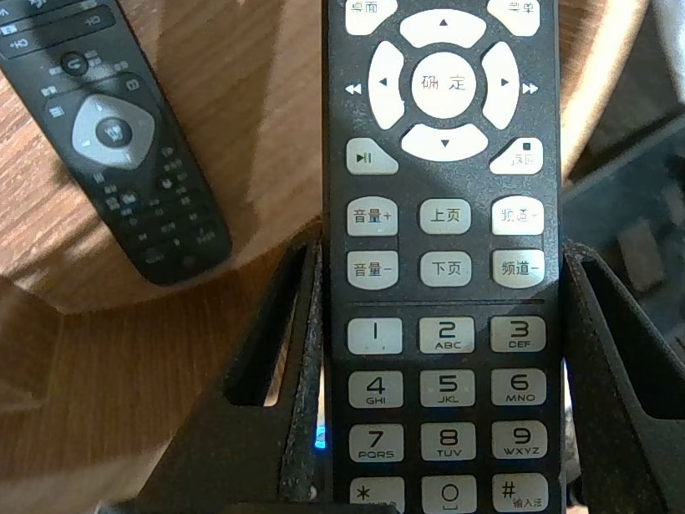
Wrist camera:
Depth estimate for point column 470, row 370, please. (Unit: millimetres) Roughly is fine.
approximately 89 millimeters
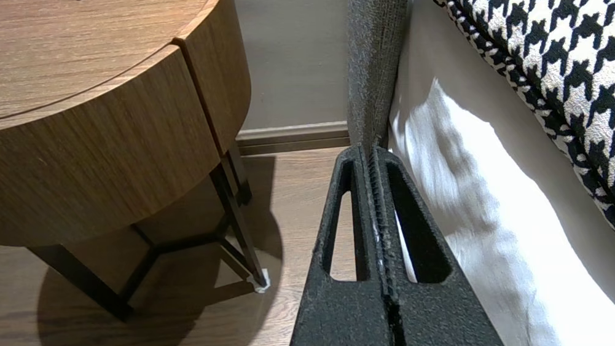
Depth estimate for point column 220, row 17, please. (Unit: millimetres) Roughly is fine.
approximately 399 millimeters
